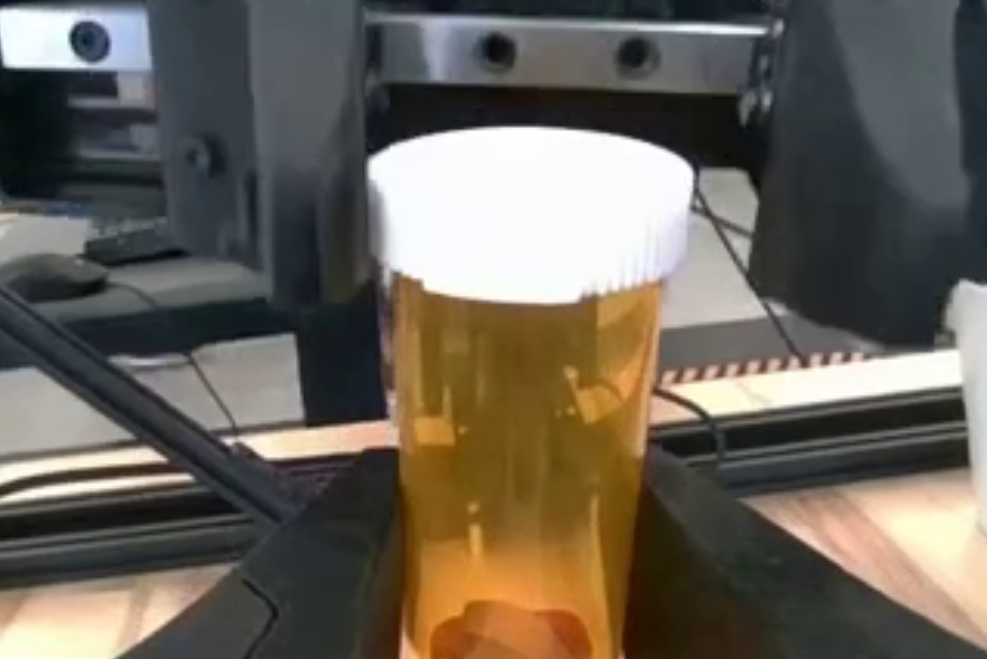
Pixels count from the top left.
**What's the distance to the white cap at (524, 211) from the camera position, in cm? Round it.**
Roughly 8 cm.

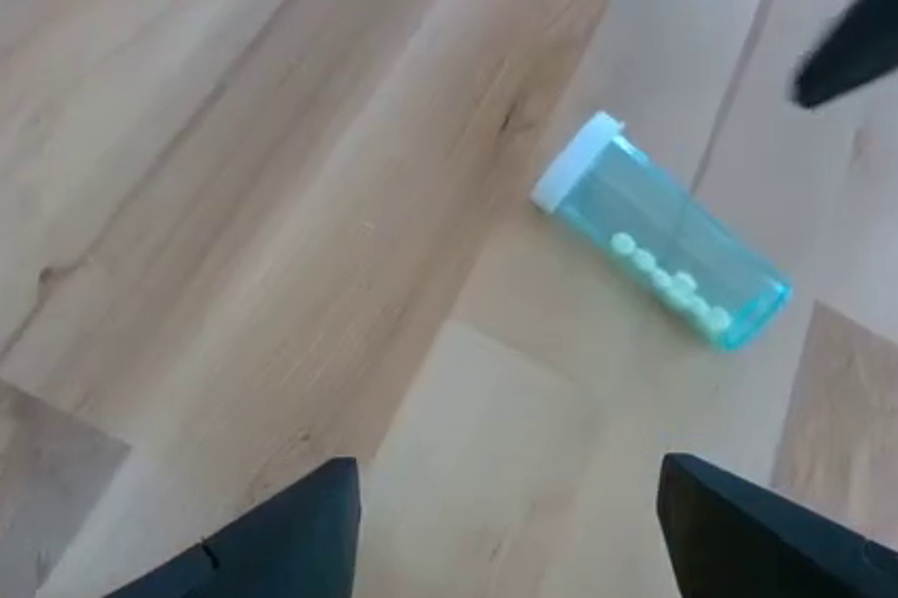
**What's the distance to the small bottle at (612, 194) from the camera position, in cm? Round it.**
Roughly 18 cm.

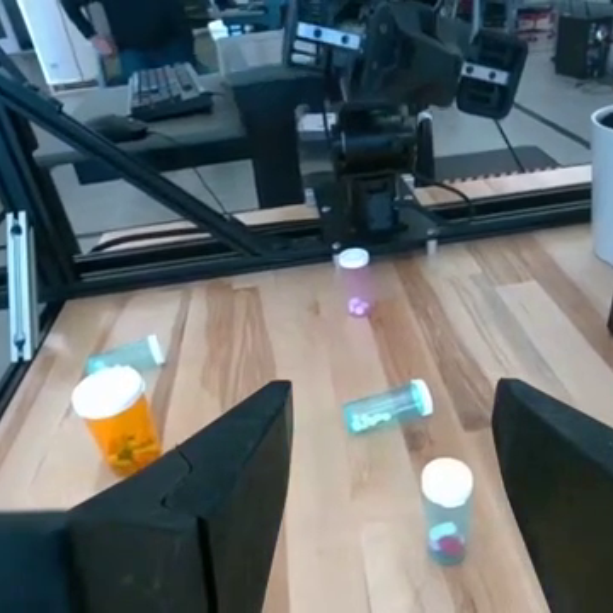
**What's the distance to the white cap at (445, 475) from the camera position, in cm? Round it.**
Roughly 29 cm.

